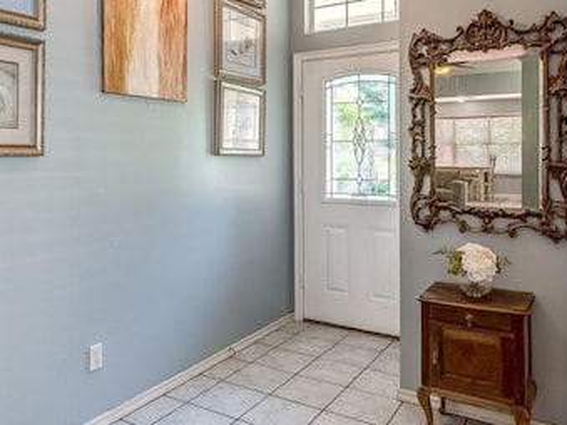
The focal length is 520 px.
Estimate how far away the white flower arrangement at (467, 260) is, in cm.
234.4
